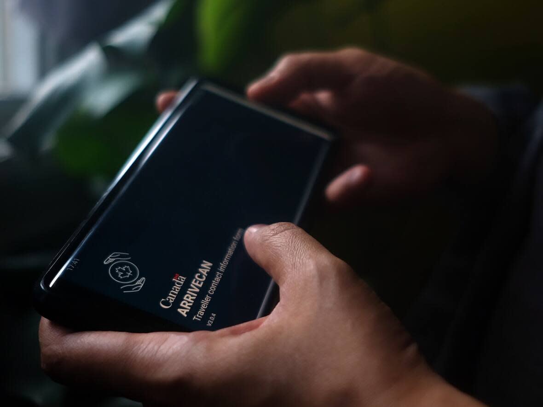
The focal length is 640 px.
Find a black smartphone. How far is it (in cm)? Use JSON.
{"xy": [188, 220], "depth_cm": 27.3}
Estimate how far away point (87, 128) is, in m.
0.39
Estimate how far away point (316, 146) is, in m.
0.33
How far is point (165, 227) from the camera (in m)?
0.27
